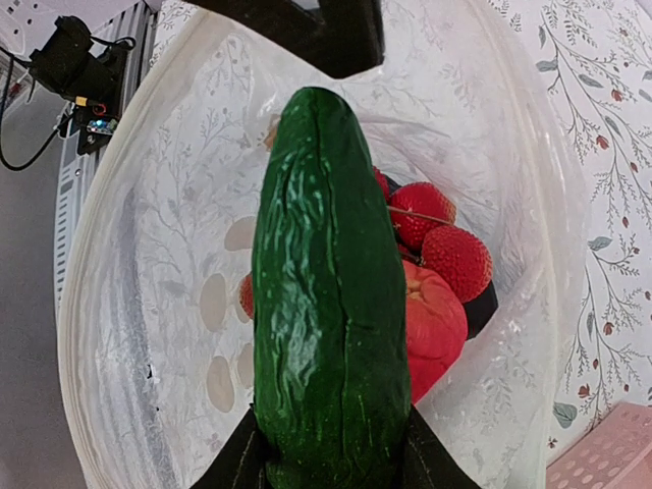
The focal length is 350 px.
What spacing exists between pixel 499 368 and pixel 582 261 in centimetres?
11.4

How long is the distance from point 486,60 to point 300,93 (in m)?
0.310

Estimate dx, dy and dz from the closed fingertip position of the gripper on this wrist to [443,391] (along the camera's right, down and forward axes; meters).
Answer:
(0.087, 0.062, 0.145)

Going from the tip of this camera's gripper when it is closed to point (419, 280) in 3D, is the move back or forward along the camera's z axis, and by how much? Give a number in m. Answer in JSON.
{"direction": "forward", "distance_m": 0.039}

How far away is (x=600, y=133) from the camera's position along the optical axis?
9.97 inches

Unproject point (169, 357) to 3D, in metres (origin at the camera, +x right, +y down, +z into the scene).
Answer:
(-0.147, 0.107, 0.289)

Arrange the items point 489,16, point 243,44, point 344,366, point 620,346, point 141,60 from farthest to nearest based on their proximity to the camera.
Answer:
point 141,60 → point 243,44 → point 489,16 → point 620,346 → point 344,366

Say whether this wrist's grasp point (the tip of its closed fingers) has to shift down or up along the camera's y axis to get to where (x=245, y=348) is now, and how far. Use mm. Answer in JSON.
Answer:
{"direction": "down", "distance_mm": 37}

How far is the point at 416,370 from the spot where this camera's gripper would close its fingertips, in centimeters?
4.4

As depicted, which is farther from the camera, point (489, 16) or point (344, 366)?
point (489, 16)

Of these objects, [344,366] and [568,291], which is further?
[568,291]

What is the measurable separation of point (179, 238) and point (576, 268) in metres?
0.357

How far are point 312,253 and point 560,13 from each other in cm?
45.6

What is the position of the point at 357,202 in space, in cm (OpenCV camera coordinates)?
(0.6, -0.8, 7.3)

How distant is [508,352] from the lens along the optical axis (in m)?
0.234

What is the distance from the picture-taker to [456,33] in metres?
0.308

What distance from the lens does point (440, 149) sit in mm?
282

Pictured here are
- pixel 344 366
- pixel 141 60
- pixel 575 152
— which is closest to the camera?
pixel 344 366

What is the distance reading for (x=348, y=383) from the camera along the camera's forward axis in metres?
0.068

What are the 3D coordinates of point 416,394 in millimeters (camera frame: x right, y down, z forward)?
(35, 60, 125)

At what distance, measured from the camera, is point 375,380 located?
6.9 centimetres

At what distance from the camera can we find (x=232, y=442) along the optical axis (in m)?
0.068

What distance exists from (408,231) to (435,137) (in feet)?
0.528

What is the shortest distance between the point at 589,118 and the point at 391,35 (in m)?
0.222

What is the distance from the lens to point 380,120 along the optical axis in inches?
11.81

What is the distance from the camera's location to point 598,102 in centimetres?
26.0

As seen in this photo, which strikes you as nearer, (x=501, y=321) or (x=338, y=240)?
(x=338, y=240)
